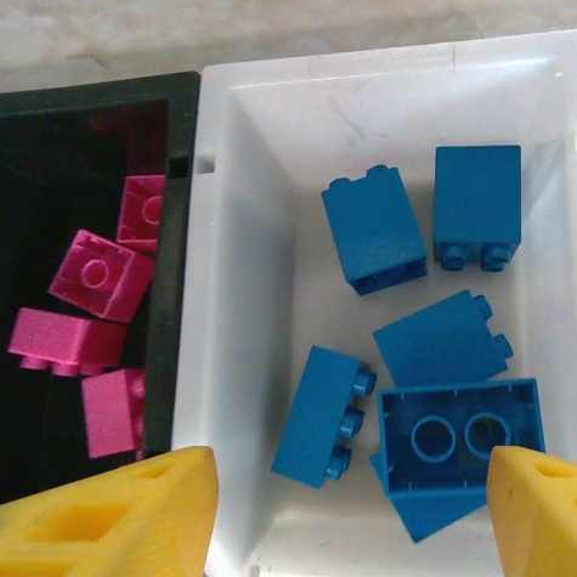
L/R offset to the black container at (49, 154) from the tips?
Left: 124 mm.
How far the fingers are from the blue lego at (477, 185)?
122 mm.
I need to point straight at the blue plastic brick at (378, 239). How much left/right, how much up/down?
Right: 10 mm; up: 11 mm.
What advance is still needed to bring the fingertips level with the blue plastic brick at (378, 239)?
102 mm.
